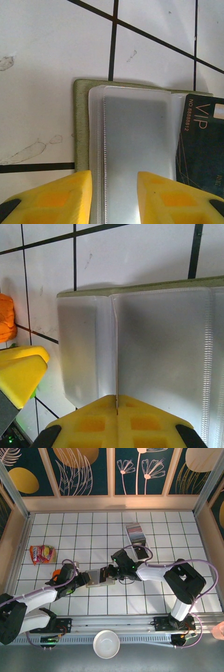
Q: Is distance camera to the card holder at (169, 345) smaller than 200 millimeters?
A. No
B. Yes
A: B
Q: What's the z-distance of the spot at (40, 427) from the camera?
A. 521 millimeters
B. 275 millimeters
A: B
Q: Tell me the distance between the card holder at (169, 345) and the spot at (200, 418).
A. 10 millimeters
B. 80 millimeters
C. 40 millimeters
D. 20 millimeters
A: C
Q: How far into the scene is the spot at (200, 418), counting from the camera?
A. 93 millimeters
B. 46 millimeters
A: A
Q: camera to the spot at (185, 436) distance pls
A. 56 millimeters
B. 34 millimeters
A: A
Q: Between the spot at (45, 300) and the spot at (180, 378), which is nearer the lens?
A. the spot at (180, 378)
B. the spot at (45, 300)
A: A
